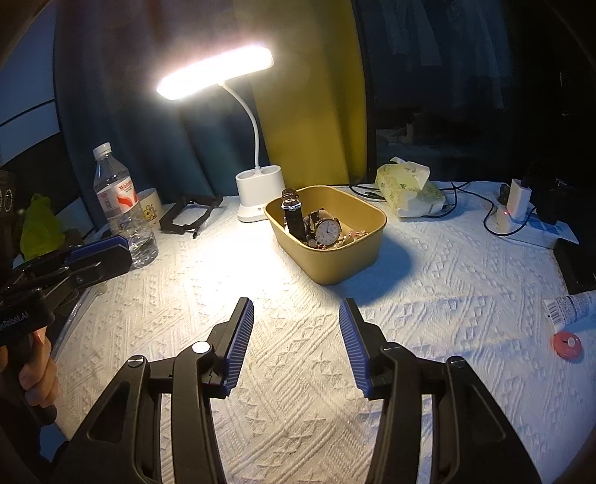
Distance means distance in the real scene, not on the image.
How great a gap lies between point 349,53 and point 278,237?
13.32 inches

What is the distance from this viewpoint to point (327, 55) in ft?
0.941

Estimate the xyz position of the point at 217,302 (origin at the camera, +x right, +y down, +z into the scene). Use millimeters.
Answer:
(-94, 67, 258)

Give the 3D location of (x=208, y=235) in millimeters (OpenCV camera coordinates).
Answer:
(-159, -20, 392)

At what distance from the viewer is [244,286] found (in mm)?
277

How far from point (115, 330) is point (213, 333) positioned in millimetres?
266

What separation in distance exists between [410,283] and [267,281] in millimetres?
171

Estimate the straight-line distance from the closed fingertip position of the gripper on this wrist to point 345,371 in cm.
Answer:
9.0

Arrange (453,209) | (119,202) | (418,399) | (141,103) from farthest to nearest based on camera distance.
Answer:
1. (141,103)
2. (453,209)
3. (119,202)
4. (418,399)

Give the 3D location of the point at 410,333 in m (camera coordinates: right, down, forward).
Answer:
(0.107, 0.081, 0.184)

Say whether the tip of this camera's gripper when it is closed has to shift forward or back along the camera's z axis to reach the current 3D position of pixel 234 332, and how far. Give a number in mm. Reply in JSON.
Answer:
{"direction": "back", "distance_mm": 42}

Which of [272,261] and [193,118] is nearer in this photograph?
[272,261]

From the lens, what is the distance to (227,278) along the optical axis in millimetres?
293

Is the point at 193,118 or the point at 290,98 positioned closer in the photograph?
the point at 290,98

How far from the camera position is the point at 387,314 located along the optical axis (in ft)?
0.686

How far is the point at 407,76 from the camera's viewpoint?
0.337 metres

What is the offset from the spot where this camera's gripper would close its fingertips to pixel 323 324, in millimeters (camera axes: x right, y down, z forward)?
(25, 40, 85)

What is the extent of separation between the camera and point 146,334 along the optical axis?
0.728 ft

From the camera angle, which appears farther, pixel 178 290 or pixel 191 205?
pixel 191 205

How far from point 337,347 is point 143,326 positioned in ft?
0.774

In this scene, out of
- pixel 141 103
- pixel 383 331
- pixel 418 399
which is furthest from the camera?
pixel 141 103

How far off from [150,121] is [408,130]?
1.970 feet

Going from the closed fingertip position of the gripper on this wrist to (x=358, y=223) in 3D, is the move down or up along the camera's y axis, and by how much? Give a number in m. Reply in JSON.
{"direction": "up", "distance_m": 0.069}

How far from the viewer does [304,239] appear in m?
0.300

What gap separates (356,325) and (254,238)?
0.290 metres

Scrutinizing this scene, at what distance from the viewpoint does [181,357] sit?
6.8 cm

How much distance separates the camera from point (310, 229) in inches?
12.20
